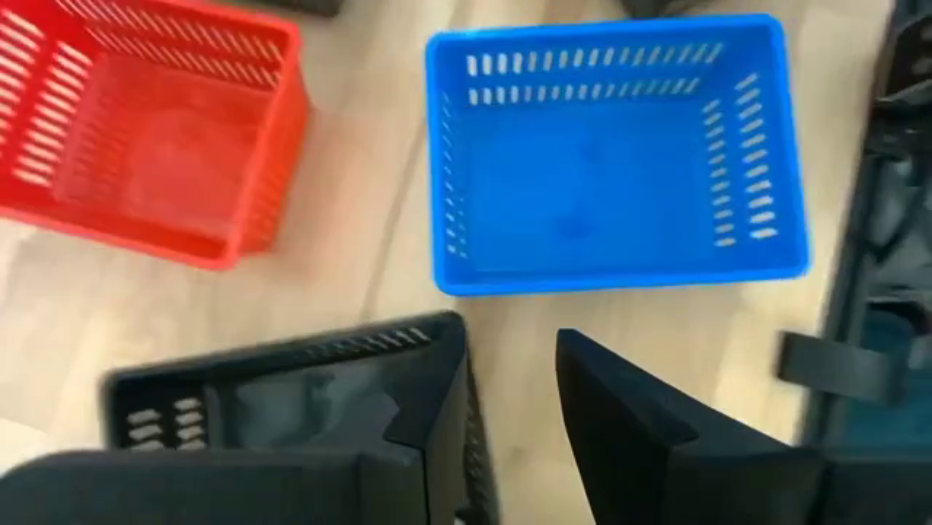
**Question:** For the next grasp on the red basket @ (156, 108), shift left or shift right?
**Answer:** left

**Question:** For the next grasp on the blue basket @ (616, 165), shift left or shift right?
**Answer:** right

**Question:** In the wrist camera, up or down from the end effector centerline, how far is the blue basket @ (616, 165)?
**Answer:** 20 millimetres up

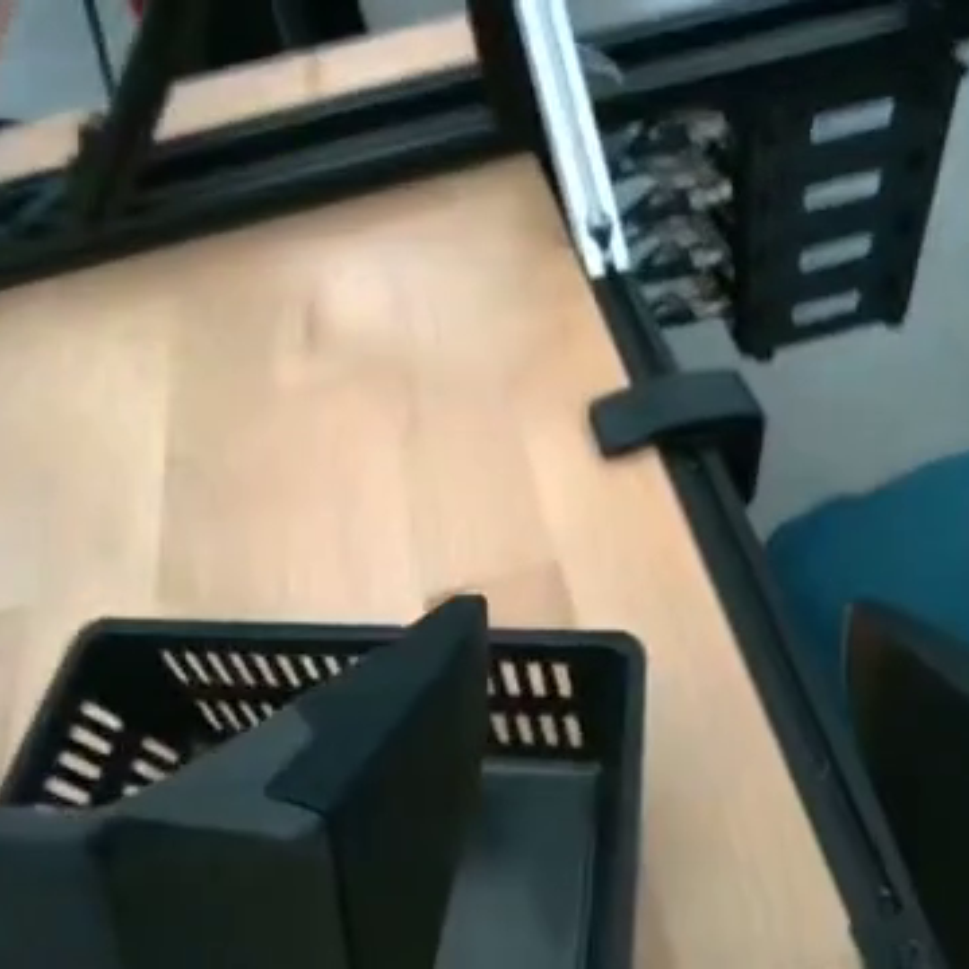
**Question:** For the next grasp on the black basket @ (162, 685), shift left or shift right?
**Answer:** left

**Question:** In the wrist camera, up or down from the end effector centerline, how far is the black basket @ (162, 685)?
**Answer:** 79 millimetres down

